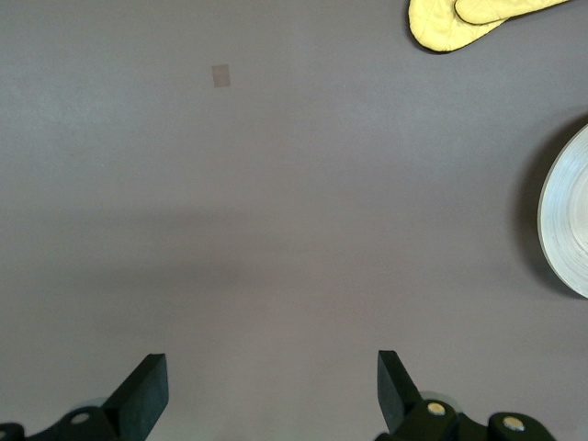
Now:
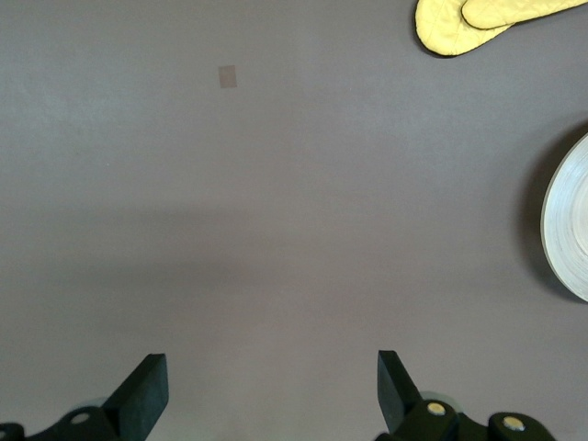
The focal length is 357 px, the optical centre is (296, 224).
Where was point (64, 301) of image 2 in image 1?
[61, 303]
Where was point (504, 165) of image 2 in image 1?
[500, 161]
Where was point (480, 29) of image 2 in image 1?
[473, 25]
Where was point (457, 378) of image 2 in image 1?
[456, 375]
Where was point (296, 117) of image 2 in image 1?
[290, 115]
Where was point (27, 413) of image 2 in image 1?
[27, 414]
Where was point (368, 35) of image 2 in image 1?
[362, 32]
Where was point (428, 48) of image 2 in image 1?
[422, 44]
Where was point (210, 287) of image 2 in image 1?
[207, 287]
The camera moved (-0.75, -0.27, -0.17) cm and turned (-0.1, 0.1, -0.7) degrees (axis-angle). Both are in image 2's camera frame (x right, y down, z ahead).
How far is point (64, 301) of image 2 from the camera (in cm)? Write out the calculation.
Same point in image 1: (61, 303)
Lens distortion: small
Without the rotation = (61, 303) rotated by (0.1, -0.1, 0.7) degrees = (59, 300)
Shift in x = 59 - 64 = -5 px, too small to triangulate
Depth ≈ 57.4 cm
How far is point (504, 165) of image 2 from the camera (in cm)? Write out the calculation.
Same point in image 1: (500, 161)
Lens distortion: small
Without the rotation = (500, 161) rotated by (0.1, -0.1, 0.7) degrees = (500, 163)
Shift in x = 500 - 504 = -4 px, too small to triangulate
Depth ≈ 52.5 cm
